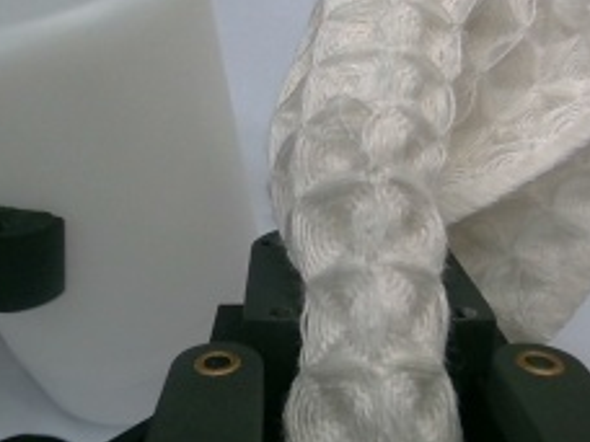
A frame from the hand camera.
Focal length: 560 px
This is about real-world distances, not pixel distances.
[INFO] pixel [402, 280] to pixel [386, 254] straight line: 0.4 centimeters
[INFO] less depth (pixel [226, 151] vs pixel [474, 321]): pixel [474, 321]
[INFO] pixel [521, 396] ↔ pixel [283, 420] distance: 3.1 centimeters
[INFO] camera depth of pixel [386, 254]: 7.5 centimeters
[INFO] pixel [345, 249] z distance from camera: 7.7 centimeters
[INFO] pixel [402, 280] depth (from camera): 7.3 centimeters
